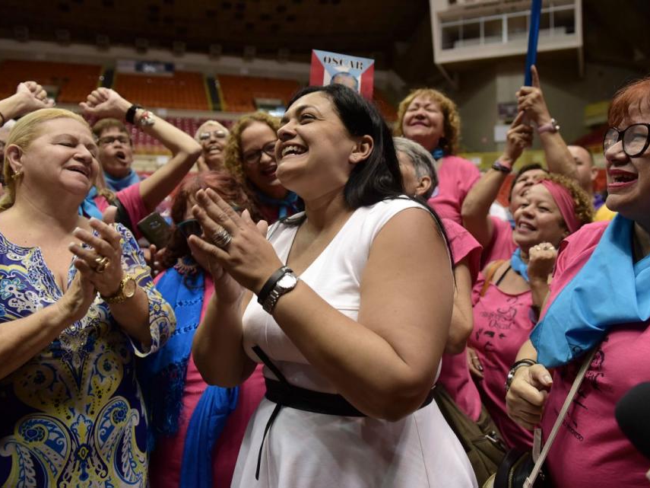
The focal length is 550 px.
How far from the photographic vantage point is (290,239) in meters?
1.37

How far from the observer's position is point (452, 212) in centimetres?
266

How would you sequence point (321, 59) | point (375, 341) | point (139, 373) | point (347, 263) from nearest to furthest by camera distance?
point (375, 341) < point (347, 263) < point (139, 373) < point (321, 59)

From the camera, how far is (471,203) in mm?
2446

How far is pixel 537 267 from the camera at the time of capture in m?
1.88

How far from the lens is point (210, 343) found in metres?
1.27

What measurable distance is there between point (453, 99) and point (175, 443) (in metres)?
12.3

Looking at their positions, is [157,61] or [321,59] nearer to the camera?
[321,59]

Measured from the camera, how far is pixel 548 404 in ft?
3.91

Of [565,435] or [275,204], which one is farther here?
[275,204]

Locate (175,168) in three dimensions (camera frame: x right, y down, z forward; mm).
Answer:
(-610, -308, 2271)

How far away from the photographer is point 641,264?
111 cm

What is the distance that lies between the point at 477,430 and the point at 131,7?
13.2 m

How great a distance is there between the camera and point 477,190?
2.43 metres

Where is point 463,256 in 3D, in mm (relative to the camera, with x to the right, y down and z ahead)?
(431, 38, 1714)

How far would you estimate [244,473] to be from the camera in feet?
3.97

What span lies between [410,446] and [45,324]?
89 cm

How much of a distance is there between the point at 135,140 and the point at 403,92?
6.98 m

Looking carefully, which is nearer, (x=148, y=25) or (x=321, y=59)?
(x=321, y=59)

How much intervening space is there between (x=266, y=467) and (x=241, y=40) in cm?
1436

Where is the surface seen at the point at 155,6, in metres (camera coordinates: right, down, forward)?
(-3.81, -5.34, 12.49)

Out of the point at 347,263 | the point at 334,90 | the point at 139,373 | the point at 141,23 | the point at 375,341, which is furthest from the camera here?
the point at 141,23

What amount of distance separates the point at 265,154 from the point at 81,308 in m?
1.22
